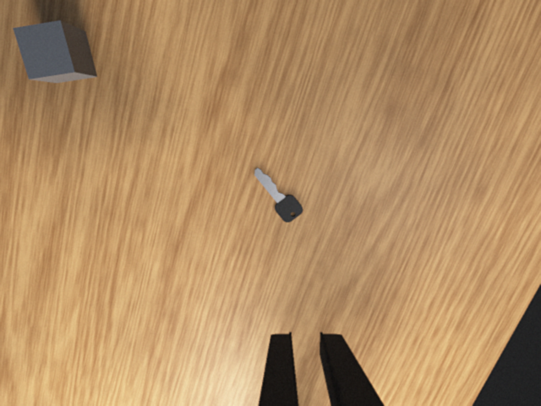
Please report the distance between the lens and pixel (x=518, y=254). 0.296 m
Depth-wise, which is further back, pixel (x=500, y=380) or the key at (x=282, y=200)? Pixel (x=500, y=380)
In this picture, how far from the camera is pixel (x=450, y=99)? 0.262 m
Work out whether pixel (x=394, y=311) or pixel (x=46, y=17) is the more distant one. Pixel (x=394, y=311)
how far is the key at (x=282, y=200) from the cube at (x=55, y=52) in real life 0.187 m
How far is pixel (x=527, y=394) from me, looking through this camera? 1.201 m
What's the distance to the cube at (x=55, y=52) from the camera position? 0.222 m
